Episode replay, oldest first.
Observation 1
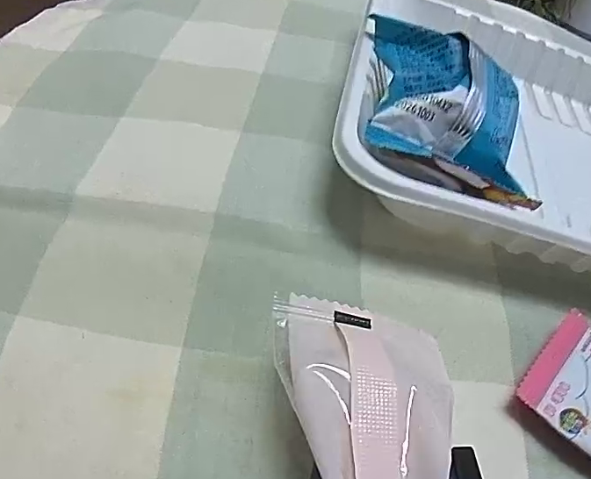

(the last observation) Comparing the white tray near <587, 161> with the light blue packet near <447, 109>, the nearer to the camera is the light blue packet.
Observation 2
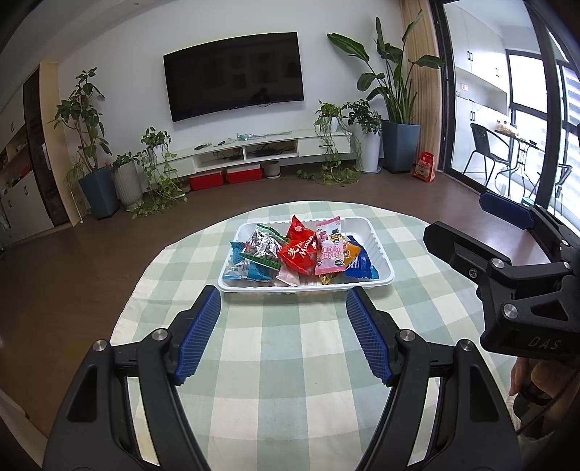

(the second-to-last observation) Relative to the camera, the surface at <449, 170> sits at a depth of 216 mm.
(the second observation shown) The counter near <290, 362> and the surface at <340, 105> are 2448 mm apart.
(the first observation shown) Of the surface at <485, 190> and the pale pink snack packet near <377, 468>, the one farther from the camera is the surface at <485, 190>.
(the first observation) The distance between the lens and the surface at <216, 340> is 169 mm.
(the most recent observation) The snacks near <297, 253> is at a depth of 400 mm.
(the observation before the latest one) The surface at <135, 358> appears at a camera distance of 160 mm.
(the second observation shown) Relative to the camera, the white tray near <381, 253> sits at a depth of 395 mm.
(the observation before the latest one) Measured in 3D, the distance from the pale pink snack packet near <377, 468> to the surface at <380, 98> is 172 mm.
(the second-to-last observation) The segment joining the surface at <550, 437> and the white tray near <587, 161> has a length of 195 mm.
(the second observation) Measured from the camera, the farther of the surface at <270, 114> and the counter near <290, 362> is the surface at <270, 114>.
